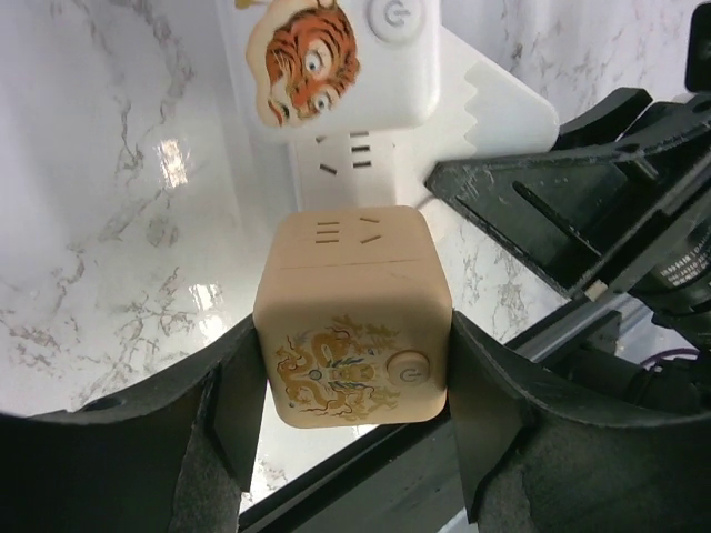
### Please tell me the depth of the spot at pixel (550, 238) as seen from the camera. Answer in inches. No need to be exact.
7

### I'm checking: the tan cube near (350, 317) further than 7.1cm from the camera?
Yes.

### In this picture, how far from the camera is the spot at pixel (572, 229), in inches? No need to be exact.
7

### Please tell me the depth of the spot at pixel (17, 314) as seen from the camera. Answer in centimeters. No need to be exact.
15

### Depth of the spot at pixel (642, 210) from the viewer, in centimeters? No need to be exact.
18

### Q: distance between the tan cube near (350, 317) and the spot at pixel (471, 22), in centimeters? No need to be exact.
21

